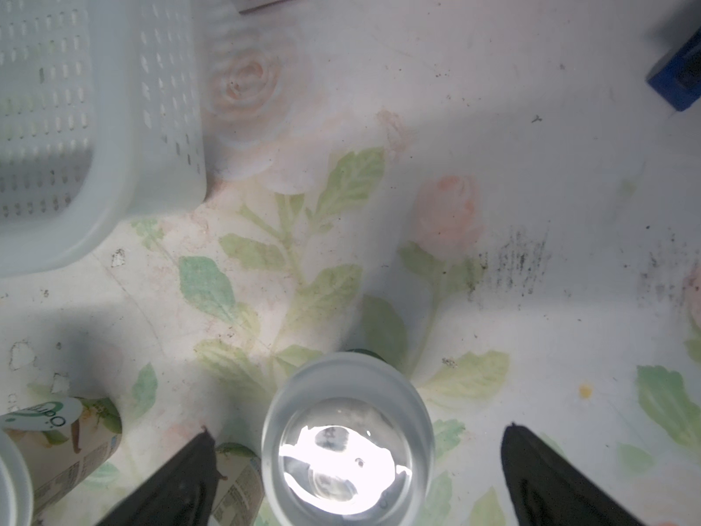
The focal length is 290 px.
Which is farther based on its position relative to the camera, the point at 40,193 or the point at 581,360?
the point at 40,193

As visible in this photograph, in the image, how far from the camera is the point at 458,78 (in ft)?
0.60

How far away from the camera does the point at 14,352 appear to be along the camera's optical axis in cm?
21.4

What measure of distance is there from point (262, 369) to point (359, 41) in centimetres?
20.6

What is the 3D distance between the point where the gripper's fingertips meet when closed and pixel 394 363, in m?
0.10

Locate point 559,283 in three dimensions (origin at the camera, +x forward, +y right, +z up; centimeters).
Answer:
(17.7, 12.6, -1.2)

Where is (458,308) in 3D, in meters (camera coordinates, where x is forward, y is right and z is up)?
(0.182, 0.067, -0.027)

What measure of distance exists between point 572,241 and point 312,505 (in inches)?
7.47

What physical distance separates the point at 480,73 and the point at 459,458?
222mm

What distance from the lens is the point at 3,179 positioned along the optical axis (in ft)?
0.69

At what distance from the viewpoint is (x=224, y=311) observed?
0.20m

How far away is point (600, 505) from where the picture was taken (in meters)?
0.06

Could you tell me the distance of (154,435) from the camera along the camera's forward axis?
202 millimetres

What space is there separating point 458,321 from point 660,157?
0.15 metres

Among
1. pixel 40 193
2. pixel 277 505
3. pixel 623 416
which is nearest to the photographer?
pixel 277 505

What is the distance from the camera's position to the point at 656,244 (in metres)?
0.17

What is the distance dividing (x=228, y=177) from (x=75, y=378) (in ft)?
0.57

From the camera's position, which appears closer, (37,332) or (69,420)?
(69,420)

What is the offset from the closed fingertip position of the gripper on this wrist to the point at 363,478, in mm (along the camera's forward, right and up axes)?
(16, 3, -23)

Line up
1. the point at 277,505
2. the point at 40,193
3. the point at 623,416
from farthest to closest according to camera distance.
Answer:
the point at 40,193
the point at 623,416
the point at 277,505

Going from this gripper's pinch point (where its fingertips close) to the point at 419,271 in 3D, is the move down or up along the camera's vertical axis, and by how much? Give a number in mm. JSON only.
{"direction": "up", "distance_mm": 48}

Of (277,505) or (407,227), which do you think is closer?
(277,505)

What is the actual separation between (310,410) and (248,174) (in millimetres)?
145

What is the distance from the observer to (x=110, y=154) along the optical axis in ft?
0.30

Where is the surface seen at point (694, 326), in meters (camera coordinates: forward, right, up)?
(0.169, 0.201, -0.034)

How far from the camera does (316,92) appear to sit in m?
0.19

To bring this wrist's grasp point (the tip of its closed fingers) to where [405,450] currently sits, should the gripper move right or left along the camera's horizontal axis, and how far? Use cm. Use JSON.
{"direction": "right", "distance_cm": 1.9}
